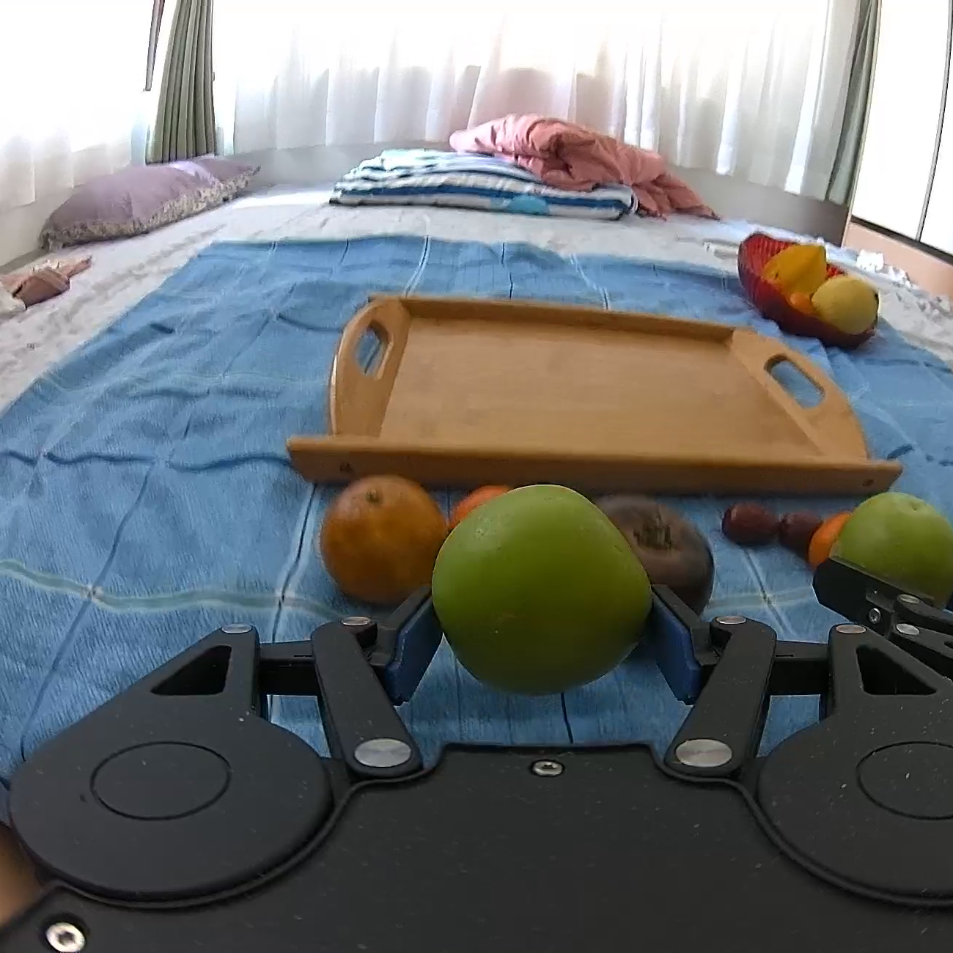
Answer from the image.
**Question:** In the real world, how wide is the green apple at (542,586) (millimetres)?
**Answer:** ~51 mm.

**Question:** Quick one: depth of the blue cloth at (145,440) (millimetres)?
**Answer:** ~283 mm.

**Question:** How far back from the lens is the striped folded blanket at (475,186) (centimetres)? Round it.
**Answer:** ~111 cm.

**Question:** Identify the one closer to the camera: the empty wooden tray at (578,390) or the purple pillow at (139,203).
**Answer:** The empty wooden tray.

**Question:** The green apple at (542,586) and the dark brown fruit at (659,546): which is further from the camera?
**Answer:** The dark brown fruit.

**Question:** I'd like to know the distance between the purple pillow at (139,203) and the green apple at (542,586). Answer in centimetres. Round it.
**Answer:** ~137 cm.

